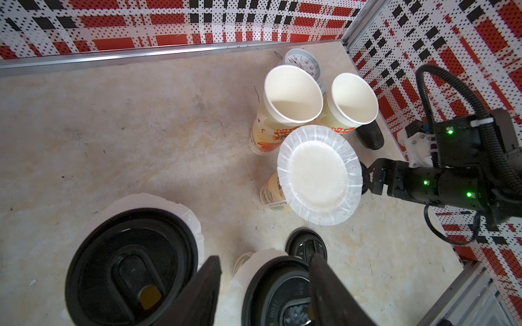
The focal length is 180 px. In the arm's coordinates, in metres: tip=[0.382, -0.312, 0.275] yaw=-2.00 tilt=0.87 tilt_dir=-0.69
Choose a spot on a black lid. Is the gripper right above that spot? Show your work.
Black lid: at (305, 243)
Going straight down, the gripper lands at: (221, 244)
Gap right in the picture ~ 0.158 m
Gap up in the picture ~ 0.000 m
Picture right, in the arm's axes = (cos(yaw), sin(yaw)) = (cos(-2.00), sin(-2.00)) = (-0.416, -0.909)
Picture up, in the arm's axes = (-sin(yaw), cos(yaw)) = (0.909, -0.416)
Move = gap right * picture right + gap up * picture up = 0.158 * (-0.416, -0.909) + 0.000 * (0.909, -0.416) = (-0.066, -0.144) m
Target = tip + move = (0.382, -0.312) + (-0.066, -0.144) = (0.316, -0.456) m
Distance to move = sqrt((-0.066)**2 + (-0.144)**2) = 0.158 m
Lined up (within 0.02 m)? 0.158 >= 0.02, so no
